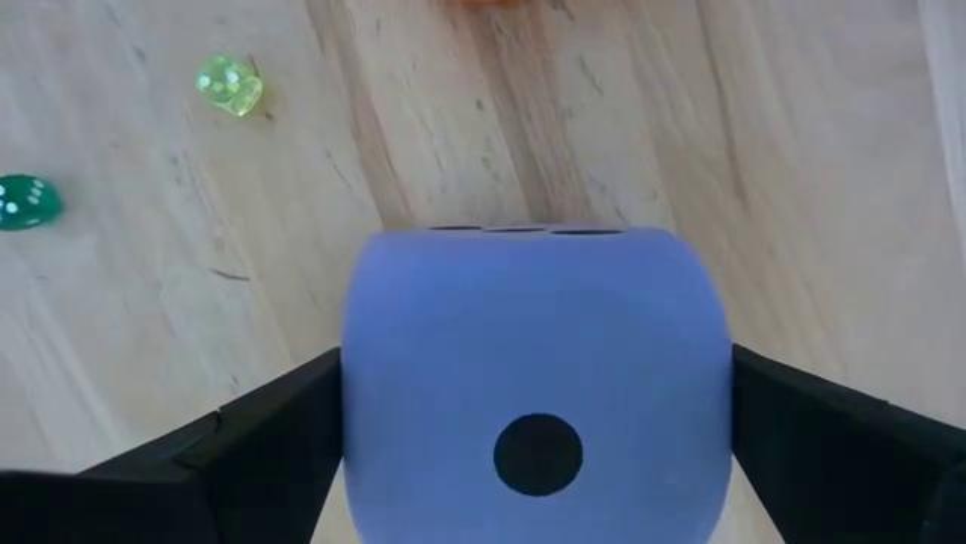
> How far away from the fingertips is the lavender die at (x=538, y=377)? Reply in plain English.
The lavender die at (x=538, y=377) sits 0.022 m from the gripper's fingertips.
